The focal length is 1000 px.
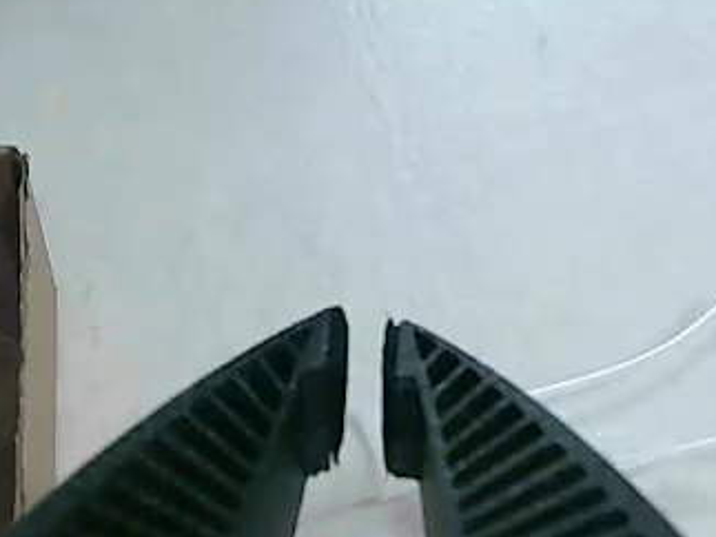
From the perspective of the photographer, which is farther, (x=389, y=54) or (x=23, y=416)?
(x=389, y=54)

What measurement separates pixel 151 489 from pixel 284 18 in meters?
0.333

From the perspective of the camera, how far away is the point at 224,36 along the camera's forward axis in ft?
1.310

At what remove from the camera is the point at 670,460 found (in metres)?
0.251

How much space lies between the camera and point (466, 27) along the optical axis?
402 mm

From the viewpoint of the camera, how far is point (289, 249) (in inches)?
12.19

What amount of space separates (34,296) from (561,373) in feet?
0.451

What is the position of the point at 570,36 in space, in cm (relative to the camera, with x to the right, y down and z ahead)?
(8.6, -9.4, 39.7)

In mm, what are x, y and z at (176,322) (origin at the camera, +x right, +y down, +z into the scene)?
(-51, 15, 288)

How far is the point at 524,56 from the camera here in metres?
0.386

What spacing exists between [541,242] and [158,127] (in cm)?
14.2

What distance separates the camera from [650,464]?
9.87 inches

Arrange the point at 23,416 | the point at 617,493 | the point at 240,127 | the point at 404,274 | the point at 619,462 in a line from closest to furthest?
the point at 617,493, the point at 23,416, the point at 619,462, the point at 404,274, the point at 240,127

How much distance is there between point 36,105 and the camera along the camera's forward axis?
36.7 centimetres

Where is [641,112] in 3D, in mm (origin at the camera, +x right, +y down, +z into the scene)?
(104, -57, 359)

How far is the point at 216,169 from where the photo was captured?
1.109 feet

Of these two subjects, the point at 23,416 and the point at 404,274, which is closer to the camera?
the point at 23,416

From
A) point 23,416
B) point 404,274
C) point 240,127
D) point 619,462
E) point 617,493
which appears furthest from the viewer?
point 240,127

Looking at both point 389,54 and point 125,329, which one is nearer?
point 125,329

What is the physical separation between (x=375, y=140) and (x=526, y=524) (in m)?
0.263

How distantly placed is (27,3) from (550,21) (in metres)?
0.218

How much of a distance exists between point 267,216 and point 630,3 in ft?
0.651

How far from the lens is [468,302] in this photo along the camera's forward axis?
11.49 inches
